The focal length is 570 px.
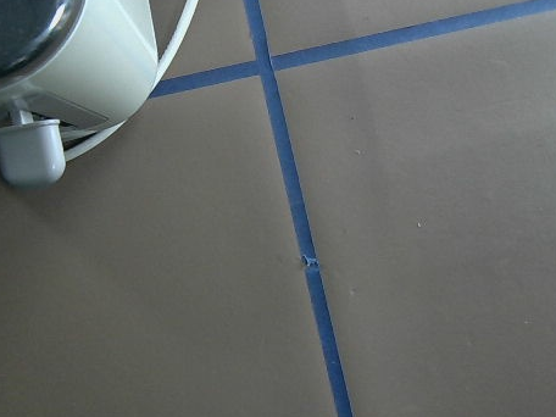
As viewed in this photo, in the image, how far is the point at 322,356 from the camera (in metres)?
0.378

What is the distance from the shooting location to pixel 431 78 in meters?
0.375

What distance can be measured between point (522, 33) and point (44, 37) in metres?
0.313

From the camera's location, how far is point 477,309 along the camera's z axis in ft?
1.255

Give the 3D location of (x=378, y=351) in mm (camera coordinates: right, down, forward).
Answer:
(67, 95, 380)

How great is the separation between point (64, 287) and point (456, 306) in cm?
25.8

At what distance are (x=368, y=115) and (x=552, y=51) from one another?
133 millimetres

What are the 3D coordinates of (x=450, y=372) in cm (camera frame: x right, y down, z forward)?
(11.5, 10.9, 38.3)

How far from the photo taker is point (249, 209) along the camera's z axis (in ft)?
1.222

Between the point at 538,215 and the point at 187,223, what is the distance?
23.5cm

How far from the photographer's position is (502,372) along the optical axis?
0.385 metres

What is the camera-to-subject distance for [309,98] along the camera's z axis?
0.372 metres

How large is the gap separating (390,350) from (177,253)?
0.508 feet

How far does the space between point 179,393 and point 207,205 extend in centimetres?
12.3

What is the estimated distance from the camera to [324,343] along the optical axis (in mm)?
378

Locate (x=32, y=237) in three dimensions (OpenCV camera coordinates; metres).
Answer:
(-0.158, 0.018, 0.366)

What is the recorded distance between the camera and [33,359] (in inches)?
14.54

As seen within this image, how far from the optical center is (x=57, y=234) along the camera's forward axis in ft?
1.204
